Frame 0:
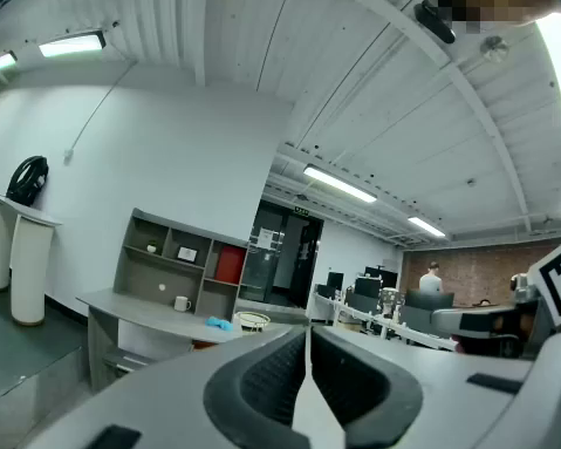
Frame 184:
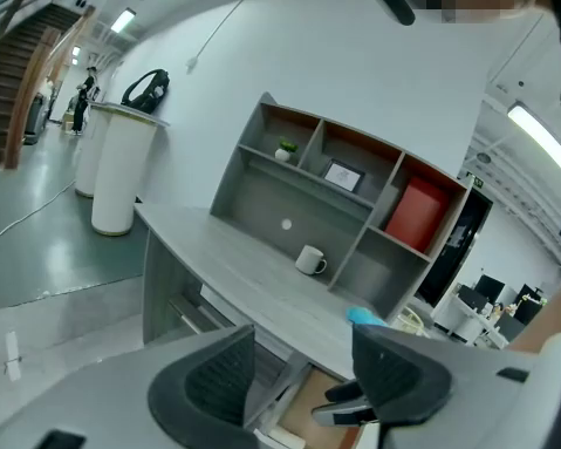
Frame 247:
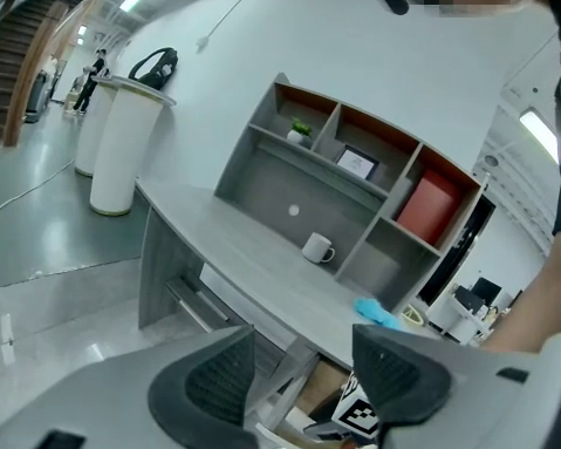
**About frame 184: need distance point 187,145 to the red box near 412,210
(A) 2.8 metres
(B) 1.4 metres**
B

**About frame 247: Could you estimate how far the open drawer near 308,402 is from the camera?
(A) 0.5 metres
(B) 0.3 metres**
B

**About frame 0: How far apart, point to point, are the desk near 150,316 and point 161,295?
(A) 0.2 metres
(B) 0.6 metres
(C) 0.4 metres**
C

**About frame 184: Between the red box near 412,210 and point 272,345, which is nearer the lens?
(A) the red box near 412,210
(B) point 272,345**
A

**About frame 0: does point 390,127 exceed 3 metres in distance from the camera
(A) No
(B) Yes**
A

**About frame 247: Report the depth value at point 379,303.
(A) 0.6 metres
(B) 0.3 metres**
A

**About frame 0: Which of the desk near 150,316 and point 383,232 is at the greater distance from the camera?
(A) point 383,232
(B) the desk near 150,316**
A

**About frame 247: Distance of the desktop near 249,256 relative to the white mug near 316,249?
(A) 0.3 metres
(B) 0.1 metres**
A

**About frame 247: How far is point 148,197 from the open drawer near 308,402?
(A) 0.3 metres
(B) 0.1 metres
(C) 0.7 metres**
C

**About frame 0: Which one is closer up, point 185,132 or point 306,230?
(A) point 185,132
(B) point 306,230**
A

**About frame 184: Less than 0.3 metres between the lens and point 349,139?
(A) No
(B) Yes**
A

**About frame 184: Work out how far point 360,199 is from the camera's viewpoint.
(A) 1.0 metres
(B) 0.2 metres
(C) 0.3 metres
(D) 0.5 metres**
D

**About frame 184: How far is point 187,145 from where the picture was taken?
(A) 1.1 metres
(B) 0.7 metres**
A

